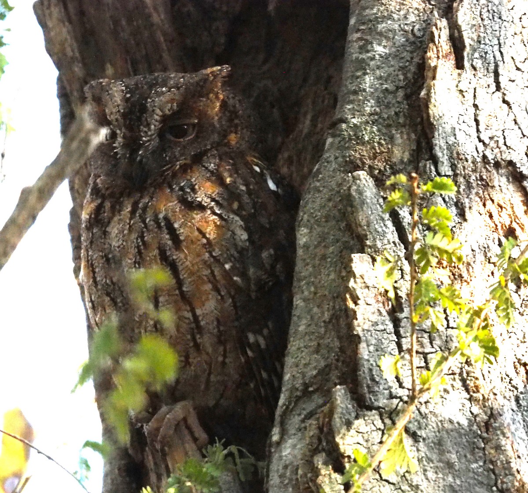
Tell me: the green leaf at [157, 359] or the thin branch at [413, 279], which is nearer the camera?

the thin branch

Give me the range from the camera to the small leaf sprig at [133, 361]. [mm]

That's 483mm.

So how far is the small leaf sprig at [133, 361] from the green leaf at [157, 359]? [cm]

About 1.1cm, straight-line.

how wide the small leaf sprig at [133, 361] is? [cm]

Close to 4.1cm.

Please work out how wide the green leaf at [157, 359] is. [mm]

Roughly 17mm.

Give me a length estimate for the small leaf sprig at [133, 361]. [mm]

87mm end to end.

